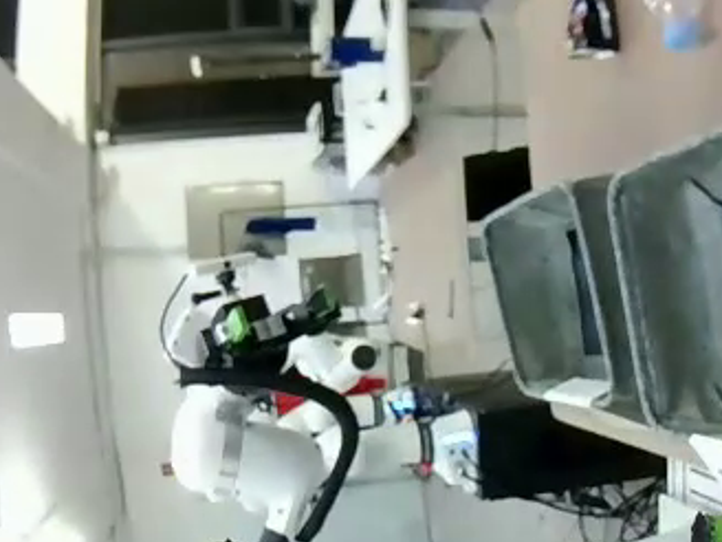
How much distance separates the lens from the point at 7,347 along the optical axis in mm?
3739

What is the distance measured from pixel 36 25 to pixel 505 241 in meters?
4.758

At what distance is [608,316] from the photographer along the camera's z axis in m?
0.706

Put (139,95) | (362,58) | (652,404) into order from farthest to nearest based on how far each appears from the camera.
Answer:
(139,95) → (362,58) → (652,404)

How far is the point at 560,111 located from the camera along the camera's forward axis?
3.350 ft

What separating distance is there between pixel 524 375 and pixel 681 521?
0.310 metres

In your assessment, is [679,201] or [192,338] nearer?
[679,201]

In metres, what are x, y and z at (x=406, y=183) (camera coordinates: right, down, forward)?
(0.140, -0.276, 2.536)

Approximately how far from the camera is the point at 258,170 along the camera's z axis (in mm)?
5966

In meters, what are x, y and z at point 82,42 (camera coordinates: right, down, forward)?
(-1.818, -1.497, 4.900)

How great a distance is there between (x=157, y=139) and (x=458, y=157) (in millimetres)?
4153

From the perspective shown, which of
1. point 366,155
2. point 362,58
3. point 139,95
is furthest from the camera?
point 139,95

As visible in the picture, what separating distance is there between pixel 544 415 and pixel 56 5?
433.0cm

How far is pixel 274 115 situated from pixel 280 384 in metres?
5.323

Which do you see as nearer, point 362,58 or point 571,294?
point 571,294

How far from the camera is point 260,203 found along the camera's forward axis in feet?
19.547

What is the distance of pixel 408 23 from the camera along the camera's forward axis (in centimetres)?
204.7

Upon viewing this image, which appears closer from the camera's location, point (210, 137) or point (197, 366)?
point (197, 366)

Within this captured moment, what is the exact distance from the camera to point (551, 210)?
0.879 meters

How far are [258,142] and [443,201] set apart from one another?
398.2cm

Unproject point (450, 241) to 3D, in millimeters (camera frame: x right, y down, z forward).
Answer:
(234, -80, 2119)

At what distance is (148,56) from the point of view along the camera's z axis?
5697 millimetres

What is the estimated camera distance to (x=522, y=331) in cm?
98.0
